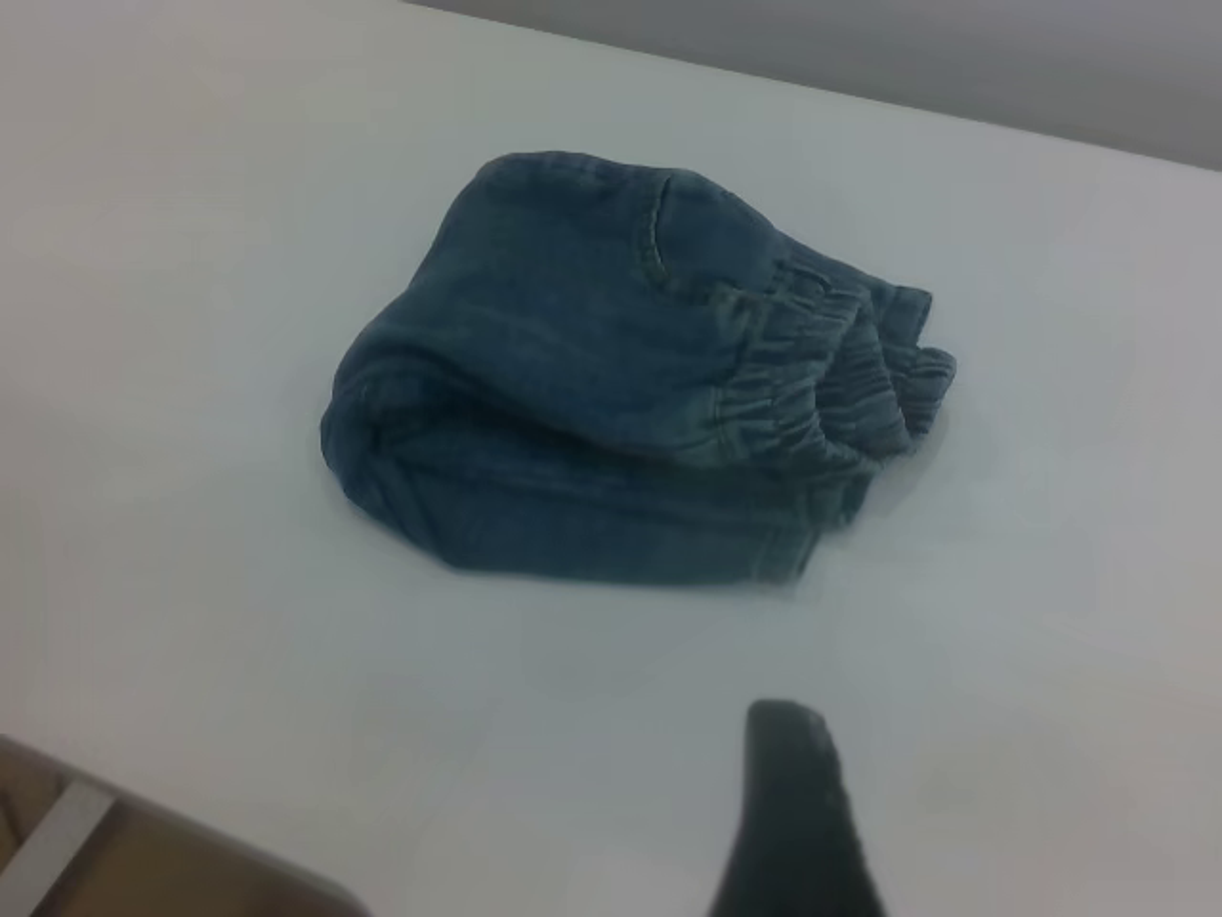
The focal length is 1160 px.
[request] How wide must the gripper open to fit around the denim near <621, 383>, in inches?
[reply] 9.5
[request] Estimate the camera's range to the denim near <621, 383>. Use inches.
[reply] 20.1
